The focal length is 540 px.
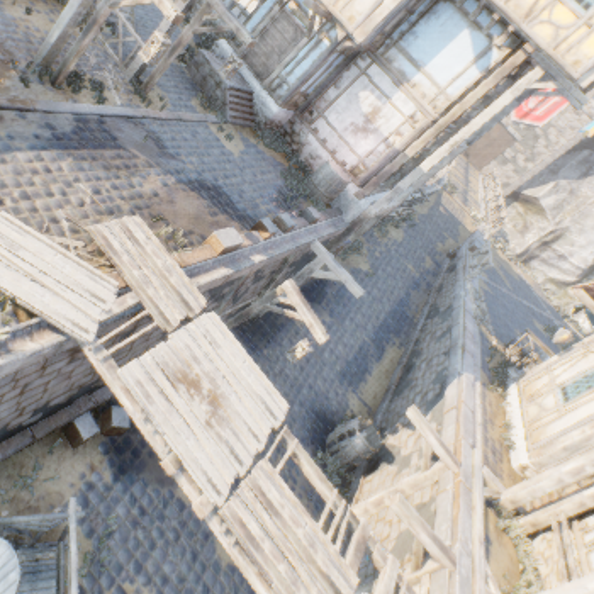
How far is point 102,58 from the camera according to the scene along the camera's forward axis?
12.0 m

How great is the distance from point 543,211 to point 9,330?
4810 cm

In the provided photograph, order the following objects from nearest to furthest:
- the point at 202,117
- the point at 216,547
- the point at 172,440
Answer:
the point at 172,440 < the point at 216,547 < the point at 202,117

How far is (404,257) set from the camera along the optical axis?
24.7 m

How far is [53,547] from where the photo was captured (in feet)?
25.8

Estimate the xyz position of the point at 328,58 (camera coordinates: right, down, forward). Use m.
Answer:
(0.92, -7.05, 15.31)

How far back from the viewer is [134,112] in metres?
11.5

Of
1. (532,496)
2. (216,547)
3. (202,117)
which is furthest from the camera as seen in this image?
(202,117)

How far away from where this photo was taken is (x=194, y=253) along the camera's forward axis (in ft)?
32.4

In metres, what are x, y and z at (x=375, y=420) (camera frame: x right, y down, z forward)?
(2.22, 3.51, 17.59)

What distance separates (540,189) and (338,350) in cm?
3657

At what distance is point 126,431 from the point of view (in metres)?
11.0

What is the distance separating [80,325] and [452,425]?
9833 millimetres

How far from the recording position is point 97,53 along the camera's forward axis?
11935 mm

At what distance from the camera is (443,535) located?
11109 mm

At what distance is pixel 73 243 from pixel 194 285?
2123 millimetres

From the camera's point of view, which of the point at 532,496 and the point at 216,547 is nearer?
the point at 216,547

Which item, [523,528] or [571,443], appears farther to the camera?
[571,443]

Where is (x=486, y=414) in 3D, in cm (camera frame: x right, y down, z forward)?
(483, 291, 1577)

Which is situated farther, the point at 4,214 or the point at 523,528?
the point at 523,528

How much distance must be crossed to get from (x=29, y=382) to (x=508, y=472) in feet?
37.5

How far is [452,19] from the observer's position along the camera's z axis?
14.6 m

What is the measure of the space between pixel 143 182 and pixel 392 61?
358 inches
